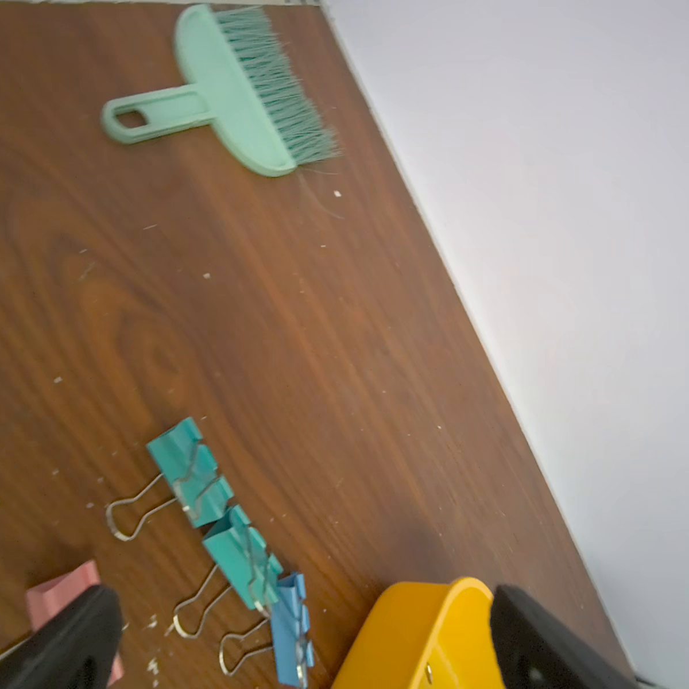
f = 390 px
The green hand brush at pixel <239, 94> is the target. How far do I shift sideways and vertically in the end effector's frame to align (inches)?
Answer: Left by 1.9 in; up by 5.3 in.
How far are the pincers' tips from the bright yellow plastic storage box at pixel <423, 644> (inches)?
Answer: 7.1 in.
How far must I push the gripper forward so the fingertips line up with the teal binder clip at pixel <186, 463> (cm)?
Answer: 10.2 cm.
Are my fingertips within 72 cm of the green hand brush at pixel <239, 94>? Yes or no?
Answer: Yes.
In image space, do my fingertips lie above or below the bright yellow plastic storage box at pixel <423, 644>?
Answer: Above.
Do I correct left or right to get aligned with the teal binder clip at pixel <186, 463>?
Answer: Left.
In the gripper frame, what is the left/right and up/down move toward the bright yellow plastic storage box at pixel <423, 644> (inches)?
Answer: Right by 2.8 in; down by 5.8 in.
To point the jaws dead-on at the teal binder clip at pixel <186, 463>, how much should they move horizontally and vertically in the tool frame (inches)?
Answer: Left by 2.4 in; down by 1.8 in.
